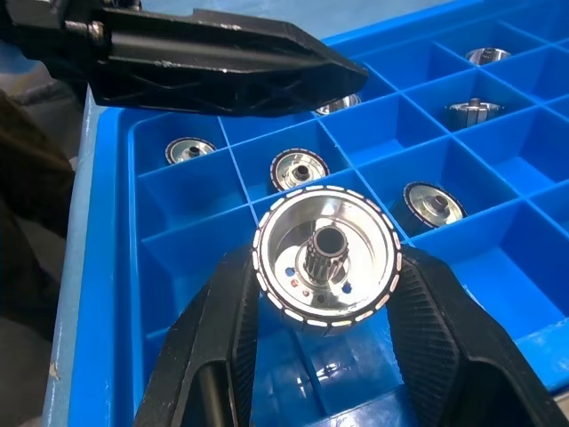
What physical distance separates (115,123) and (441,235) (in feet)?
0.564

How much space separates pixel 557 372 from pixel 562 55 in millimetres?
207

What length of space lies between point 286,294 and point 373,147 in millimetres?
159

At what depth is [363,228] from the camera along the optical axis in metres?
0.094

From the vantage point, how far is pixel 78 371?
100 millimetres

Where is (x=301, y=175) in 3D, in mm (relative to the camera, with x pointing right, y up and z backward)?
(13, 19, -186)

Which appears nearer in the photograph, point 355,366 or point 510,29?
point 355,366

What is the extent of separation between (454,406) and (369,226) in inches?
1.74

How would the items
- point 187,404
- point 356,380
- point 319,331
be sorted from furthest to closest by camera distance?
point 356,380, point 319,331, point 187,404

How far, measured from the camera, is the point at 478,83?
0.686 ft

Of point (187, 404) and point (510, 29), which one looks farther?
point (510, 29)

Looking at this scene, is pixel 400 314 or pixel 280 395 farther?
pixel 280 395

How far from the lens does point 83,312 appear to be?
0.371 ft

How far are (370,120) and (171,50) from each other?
0.469 feet

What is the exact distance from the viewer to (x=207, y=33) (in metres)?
0.090

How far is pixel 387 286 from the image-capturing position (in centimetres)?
8.2

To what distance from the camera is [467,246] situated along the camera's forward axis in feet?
0.507

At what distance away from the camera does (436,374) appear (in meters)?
0.067

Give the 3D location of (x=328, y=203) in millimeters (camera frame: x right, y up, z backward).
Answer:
(14, 2, -99)

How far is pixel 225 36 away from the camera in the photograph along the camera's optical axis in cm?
9.1

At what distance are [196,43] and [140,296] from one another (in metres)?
0.086

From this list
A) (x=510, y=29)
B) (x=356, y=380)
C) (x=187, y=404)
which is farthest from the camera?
(x=510, y=29)

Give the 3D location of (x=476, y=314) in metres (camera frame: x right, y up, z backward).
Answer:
(0.038, -0.020, -0.067)
